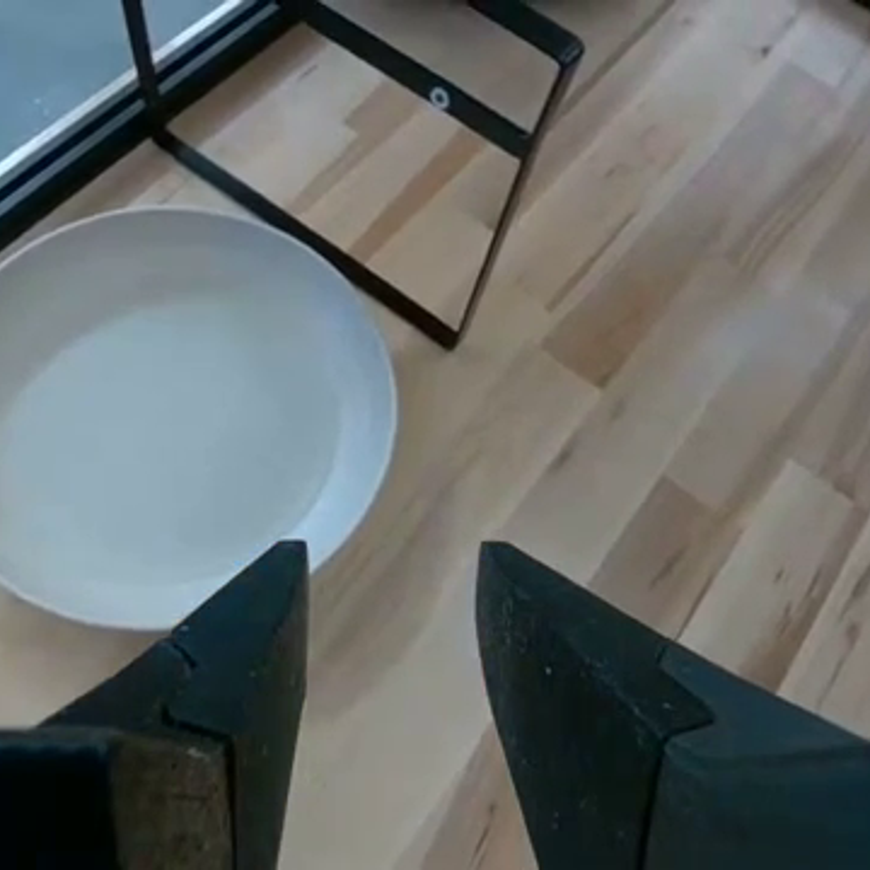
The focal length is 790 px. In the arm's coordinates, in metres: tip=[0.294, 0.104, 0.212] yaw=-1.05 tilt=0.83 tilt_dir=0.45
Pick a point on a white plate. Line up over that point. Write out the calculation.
White plate: at (163, 385)
Spot straight below the gripper: (321, 749)
Gap right in the picture ≈ -0.075 m
Gap up in the picture ≈ 0.159 m
Picture right, in the arm's axes = (cos(yaw), sin(yaw)) = (cos(-1.05), sin(-1.05)) = (0.498, -0.867)
Picture up, in the arm's axes = (-sin(yaw), cos(yaw)) = (0.867, 0.498)
Move = gap right × picture right + gap up × picture up = -0.075 × (0.498, -0.867) + 0.159 × (0.867, 0.498) = (0.101, 0.144) m
New position = tip + move = (0.294, 0.104) + (0.101, 0.144) = (0.395, 0.248) m
Length of the move = √(0.101² + 0.144²) = 0.176 m
Lined up before moving (within 0.02 m)? 0.176 ≥ 0.02, so no
